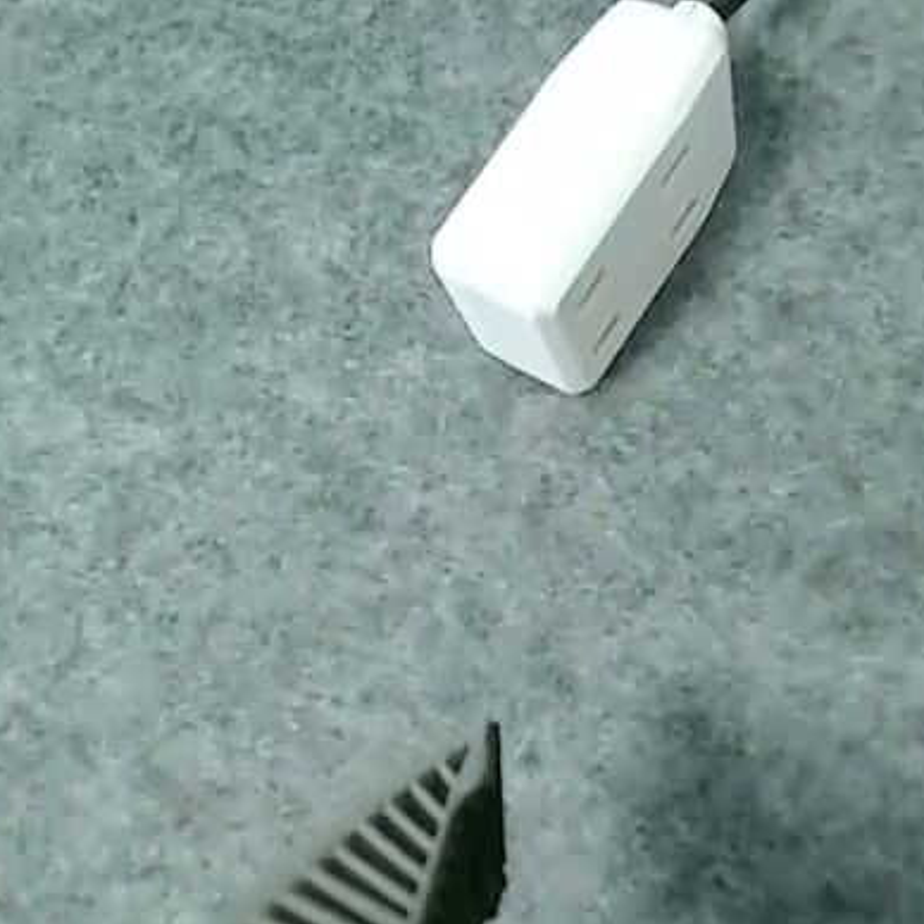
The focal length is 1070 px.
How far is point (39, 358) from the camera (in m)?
0.192
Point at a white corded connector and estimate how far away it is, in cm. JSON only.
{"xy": [556, 248], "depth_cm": 14.2}
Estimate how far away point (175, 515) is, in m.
0.179
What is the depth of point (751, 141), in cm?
17.3
